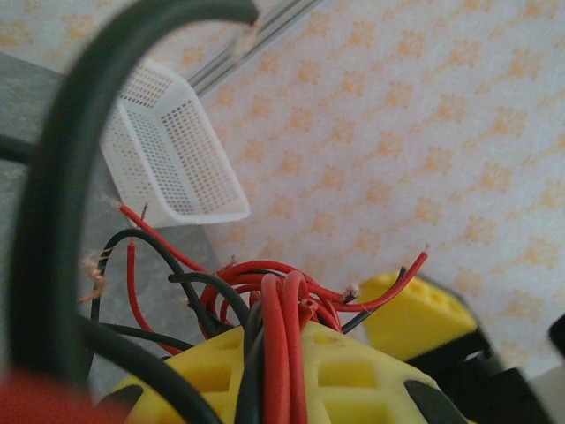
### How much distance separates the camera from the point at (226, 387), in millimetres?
From where the picture was taken, the point at (226, 387) is about 68 millimeters away.

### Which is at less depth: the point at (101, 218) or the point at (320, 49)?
Of the point at (101, 218) and the point at (320, 49), the lower depth value goes to the point at (101, 218).

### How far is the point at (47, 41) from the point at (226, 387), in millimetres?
In the real scene, the point at (47, 41) and the point at (226, 387) are separated by 660 millimeters, point to point.

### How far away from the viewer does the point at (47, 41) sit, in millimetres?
From where the picture was taken, the point at (47, 41) is about 538 millimeters away.

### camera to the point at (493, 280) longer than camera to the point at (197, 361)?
yes

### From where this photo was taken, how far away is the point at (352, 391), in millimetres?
The range from the camera to the point at (352, 391) is 60 millimeters.

